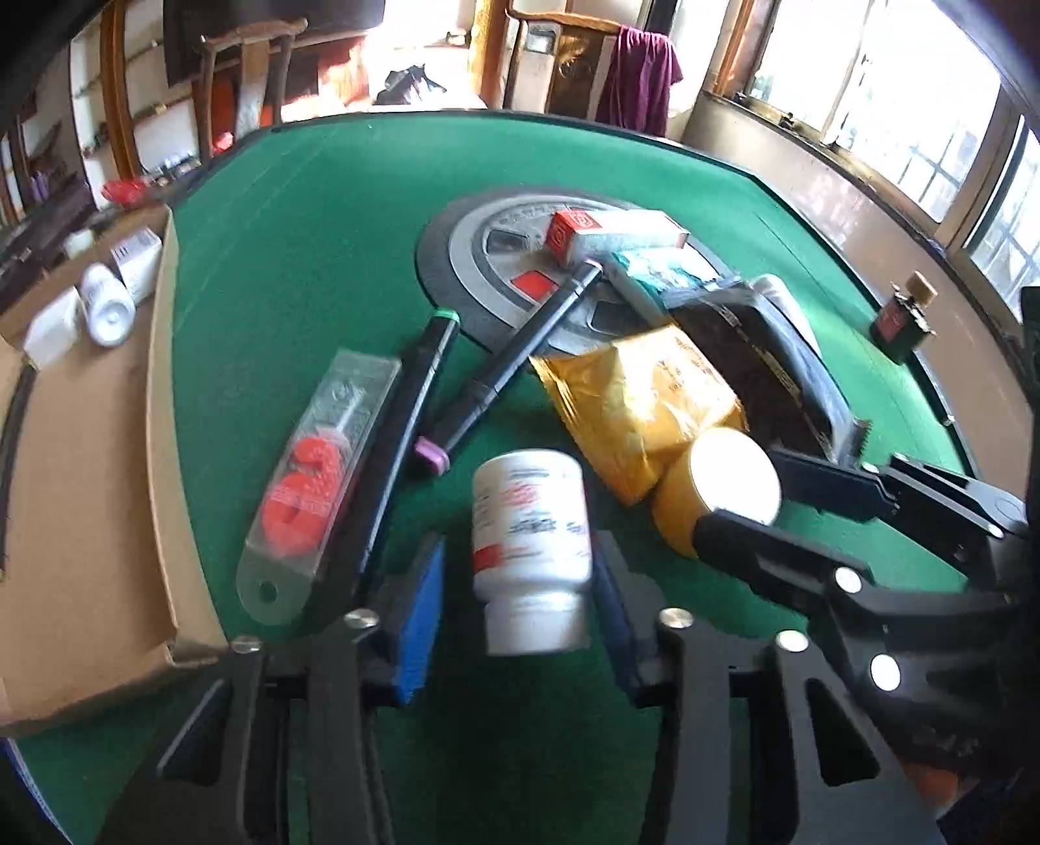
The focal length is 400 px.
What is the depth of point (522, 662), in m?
0.114
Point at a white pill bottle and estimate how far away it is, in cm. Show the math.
Position in the image: (530, 540)
Edges: (472, 554), (592, 550)
Size in the image = √((592 - 472)² + (554 - 550)²) = 120 px
Actual size ≈ 3.3 cm
Distance = focal length · actual size / size in the image = 400 · 3.3 / 120 = 11.0 cm
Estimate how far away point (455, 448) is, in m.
0.142
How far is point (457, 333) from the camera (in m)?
0.173
